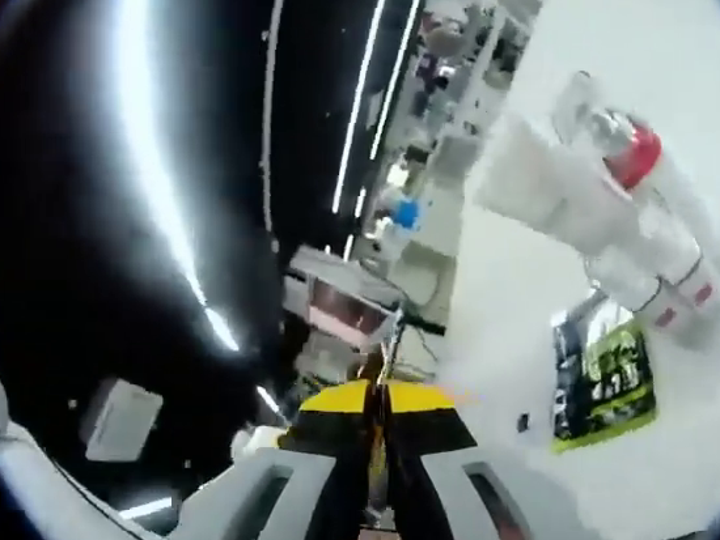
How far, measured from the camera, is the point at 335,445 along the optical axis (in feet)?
0.216

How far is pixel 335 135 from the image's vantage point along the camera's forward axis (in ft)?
13.722

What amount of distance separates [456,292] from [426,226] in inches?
89.37

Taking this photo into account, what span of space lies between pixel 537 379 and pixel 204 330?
11.010ft

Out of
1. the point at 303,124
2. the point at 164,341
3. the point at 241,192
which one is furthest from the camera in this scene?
the point at 303,124

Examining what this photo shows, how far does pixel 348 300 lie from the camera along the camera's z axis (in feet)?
2.298

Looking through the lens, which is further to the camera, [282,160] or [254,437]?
[282,160]

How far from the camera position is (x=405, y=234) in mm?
3234

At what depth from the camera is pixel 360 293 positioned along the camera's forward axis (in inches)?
27.49

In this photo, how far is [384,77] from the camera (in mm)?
4052

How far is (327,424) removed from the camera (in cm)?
7.6

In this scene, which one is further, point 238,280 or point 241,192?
point 241,192

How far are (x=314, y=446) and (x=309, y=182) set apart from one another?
4.554 m

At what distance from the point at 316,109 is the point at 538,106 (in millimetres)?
3771

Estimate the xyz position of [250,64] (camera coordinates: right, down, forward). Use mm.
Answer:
(-1116, -1995, 2016)

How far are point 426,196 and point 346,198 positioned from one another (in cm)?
264.1

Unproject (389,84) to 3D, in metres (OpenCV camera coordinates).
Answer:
(0.484, -3.338, 4.159)

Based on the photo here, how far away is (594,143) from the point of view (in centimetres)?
8.9

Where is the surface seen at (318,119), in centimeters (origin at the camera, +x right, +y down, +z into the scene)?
(-64.8, -224.8, 369.9)

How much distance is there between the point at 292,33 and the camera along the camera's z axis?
7.684 feet

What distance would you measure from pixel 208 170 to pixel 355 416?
287.4cm

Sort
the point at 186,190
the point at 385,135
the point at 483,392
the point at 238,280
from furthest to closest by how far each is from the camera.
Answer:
the point at 385,135
the point at 186,190
the point at 238,280
the point at 483,392

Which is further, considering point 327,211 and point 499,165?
point 327,211
